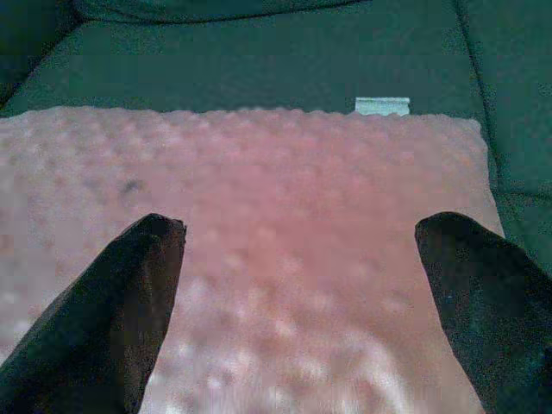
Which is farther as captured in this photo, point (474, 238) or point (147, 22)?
point (147, 22)

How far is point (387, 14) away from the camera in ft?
1.280

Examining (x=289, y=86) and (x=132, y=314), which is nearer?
(x=132, y=314)

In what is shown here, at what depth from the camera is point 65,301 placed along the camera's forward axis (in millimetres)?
63

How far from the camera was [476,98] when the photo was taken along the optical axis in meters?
0.314

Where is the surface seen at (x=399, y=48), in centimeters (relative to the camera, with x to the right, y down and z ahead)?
(12.7, -15.9, 35.5)

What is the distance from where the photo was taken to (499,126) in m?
0.298

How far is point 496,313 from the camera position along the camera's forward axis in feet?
0.219

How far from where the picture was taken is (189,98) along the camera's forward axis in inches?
13.84

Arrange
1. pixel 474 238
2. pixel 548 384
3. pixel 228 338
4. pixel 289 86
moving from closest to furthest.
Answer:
pixel 548 384, pixel 474 238, pixel 228 338, pixel 289 86

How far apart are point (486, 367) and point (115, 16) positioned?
0.560m

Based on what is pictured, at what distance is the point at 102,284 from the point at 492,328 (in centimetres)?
7.6

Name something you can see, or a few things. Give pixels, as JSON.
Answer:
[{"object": "bumpy pink cover", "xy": [285, 233]}, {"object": "small white tag", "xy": [382, 105]}]

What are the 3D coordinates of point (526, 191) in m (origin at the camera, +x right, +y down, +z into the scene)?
(0.194, -0.010, 0.268)

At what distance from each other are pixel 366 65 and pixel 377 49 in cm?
2.8

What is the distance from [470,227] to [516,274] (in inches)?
0.74

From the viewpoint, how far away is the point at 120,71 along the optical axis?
1.315ft

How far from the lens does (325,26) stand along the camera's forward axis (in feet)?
1.288
